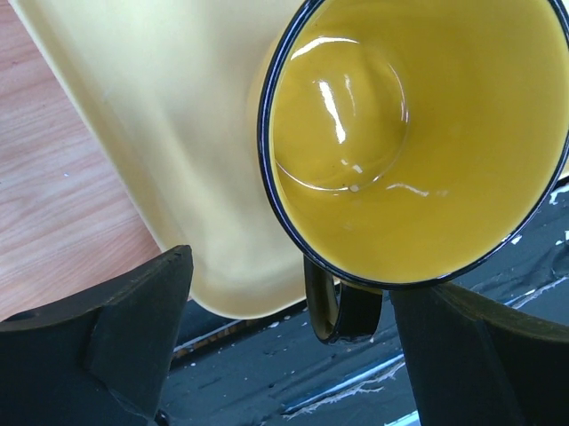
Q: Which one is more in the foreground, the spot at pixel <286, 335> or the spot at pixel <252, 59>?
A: The spot at pixel <252, 59>
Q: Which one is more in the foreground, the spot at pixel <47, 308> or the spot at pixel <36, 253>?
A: The spot at pixel <47, 308>
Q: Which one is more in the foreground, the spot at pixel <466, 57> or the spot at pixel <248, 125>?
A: The spot at pixel <466, 57>
